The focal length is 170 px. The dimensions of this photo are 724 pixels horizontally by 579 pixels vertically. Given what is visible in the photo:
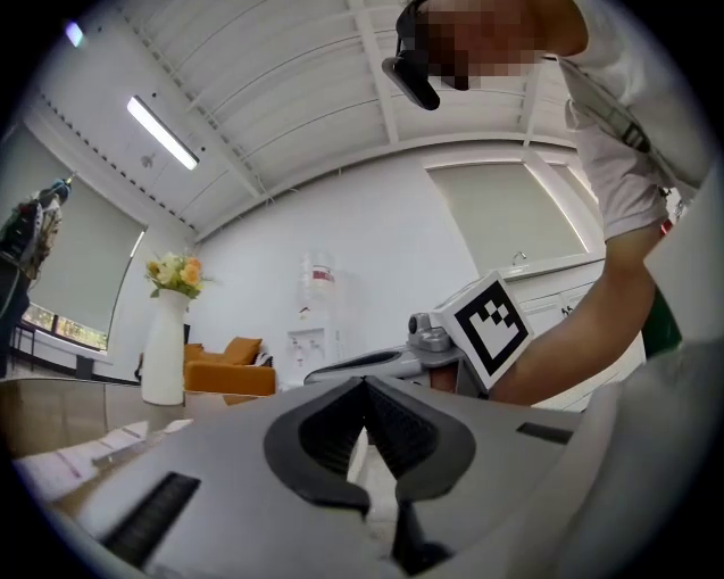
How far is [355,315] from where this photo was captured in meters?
1.22

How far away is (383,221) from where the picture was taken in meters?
1.48

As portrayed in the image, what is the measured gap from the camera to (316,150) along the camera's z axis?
1.80 meters

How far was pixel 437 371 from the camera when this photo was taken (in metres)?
0.11

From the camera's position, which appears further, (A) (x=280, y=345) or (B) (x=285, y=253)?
(B) (x=285, y=253)

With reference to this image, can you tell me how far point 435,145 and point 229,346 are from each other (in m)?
3.34

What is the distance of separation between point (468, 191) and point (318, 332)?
6.574 ft

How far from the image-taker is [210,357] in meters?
1.26

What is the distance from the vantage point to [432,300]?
1.10 meters

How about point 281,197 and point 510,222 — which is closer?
point 510,222

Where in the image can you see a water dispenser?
(310, 317)

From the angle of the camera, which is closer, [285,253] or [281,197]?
[285,253]

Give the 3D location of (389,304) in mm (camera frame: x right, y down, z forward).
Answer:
(190, 103, 1180)

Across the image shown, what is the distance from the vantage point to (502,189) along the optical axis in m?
1.43

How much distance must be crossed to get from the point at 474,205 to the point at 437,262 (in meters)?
0.91

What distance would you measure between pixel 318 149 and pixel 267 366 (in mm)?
2475

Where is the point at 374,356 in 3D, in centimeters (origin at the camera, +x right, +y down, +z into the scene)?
(1.3, 7.2, 17.7)

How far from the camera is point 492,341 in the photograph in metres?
0.10
